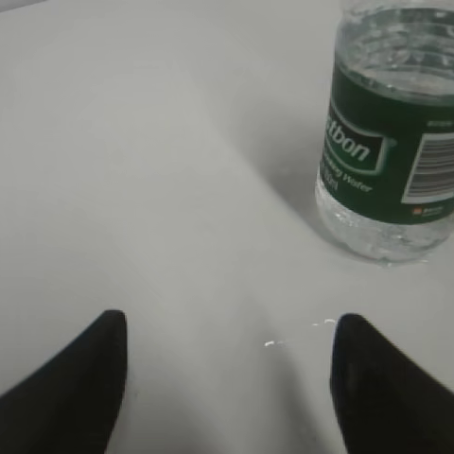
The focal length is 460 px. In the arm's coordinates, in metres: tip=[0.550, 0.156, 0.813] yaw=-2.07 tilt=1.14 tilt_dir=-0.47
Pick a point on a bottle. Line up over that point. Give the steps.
Bottle: at (405, 141)
Going straight down, the gripper lands at: (242, 408)
Gap right in the picture: about 0.054 m
Gap up in the picture: about 0.054 m
Picture right, in the arm's axes = (cos(yaw), sin(yaw)) = (cos(-2.07), sin(-2.07)) = (-0.479, -0.878)
Picture up, in the arm's axes = (-sin(yaw), cos(yaw)) = (0.878, -0.479)
Move = gap right * picture right + gap up * picture up = 0.054 * (-0.479, -0.878) + 0.054 * (0.878, -0.479) = (0.022, -0.073) m
Target = tip + move = (0.550, 0.156) + (0.022, -0.073) = (0.572, 0.083) m
Distance to move = sqrt(0.022^2 + (-0.073)^2) = 0.076 m
Lined up already (within 0.02 m)? 0.076 >= 0.02, so no
